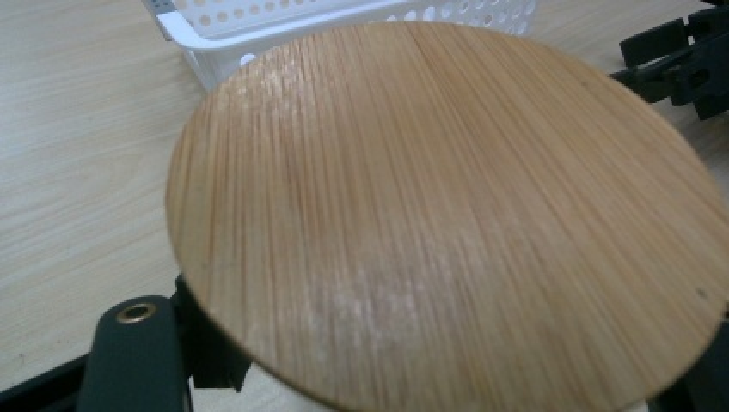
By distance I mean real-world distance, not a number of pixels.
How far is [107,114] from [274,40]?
0.150 meters

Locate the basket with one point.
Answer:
(257, 26)

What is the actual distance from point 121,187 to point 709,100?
0.341m

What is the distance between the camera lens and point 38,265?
175 millimetres

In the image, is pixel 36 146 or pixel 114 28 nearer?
pixel 36 146

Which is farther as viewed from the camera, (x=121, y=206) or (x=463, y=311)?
(x=121, y=206)

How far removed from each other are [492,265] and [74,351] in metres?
0.181

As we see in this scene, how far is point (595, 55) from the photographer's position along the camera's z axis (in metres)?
0.322

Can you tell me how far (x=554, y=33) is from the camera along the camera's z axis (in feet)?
1.128

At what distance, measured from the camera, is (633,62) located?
0.961ft

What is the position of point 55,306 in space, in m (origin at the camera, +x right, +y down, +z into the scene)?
(-0.136, 0.045, 0.164)

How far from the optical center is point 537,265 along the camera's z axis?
0.042 meters

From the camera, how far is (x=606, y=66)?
0.313 m

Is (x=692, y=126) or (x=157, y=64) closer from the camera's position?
(x=692, y=126)

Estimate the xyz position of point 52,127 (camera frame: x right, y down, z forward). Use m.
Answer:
(-0.199, -0.050, 0.237)

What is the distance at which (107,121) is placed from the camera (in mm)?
243

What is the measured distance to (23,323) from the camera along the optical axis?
159 millimetres

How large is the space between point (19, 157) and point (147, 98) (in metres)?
0.080
